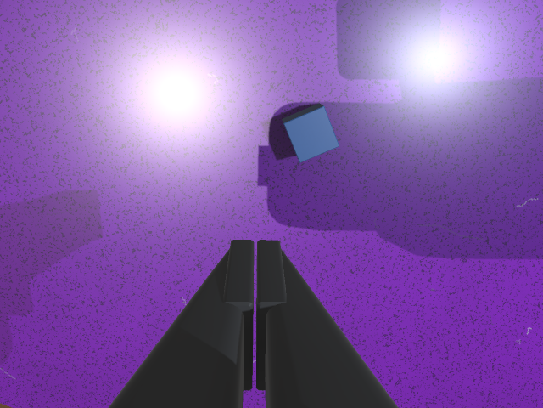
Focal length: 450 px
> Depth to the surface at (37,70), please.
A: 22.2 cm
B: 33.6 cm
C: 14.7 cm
A: 22.2 cm
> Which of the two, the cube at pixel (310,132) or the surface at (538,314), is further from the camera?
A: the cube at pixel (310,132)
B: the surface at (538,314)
B: the surface at (538,314)
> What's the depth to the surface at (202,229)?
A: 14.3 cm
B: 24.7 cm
B: 24.7 cm
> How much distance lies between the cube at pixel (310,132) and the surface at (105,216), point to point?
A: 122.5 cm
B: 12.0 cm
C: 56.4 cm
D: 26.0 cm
B: 12.0 cm
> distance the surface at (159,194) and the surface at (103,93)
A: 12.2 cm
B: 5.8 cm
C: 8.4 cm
B: 5.8 cm
